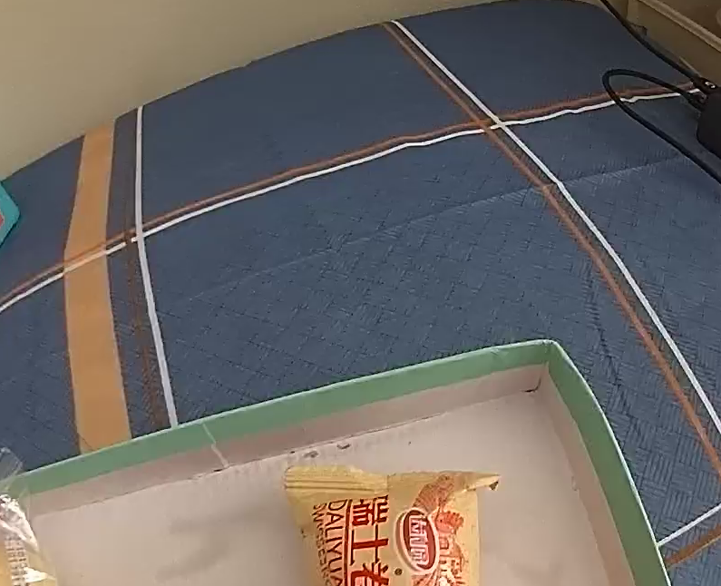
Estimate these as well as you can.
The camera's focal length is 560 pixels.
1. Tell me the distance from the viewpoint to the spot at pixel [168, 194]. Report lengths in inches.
11.7 inches
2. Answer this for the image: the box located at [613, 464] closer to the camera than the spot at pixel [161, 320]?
Yep
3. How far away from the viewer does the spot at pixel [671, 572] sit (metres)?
0.149 metres
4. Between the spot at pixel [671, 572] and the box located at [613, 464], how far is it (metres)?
0.048 metres
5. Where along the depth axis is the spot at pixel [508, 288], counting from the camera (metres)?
0.228 metres
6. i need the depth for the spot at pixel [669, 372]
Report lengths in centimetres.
19.6 centimetres
